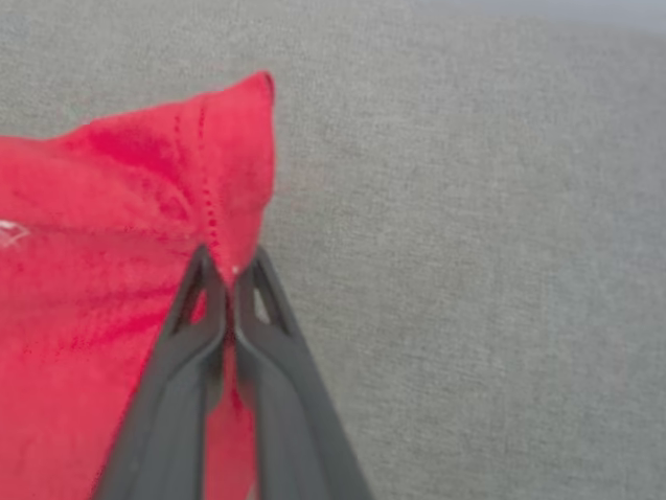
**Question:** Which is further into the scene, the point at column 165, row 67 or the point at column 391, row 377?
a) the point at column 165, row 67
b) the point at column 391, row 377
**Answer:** a

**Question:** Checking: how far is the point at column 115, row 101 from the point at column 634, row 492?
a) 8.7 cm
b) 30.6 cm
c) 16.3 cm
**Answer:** b

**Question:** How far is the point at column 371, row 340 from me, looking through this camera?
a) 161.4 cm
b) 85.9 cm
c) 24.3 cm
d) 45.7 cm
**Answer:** c

